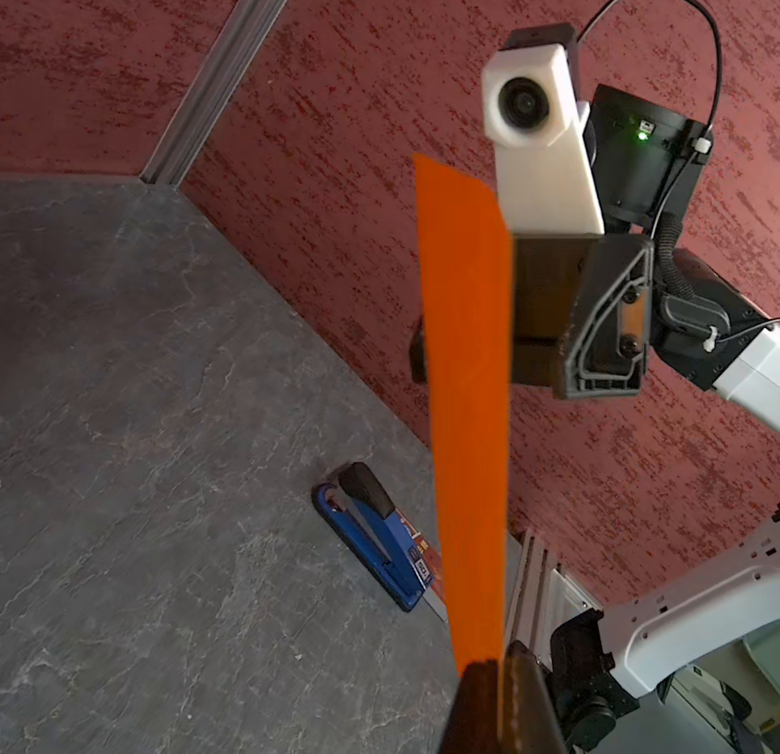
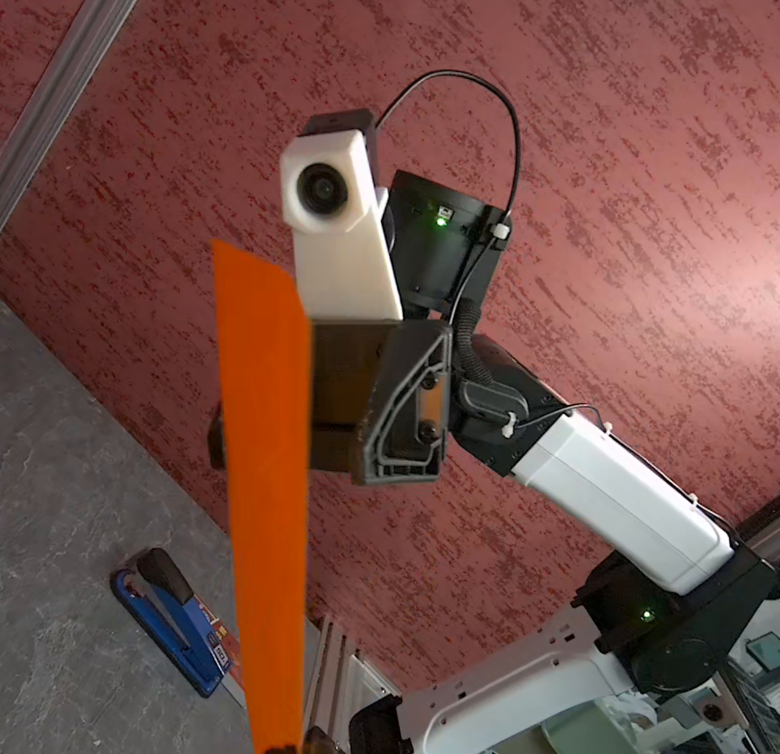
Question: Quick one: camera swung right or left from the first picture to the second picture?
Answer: Right

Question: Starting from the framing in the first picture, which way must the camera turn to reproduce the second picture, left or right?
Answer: Right

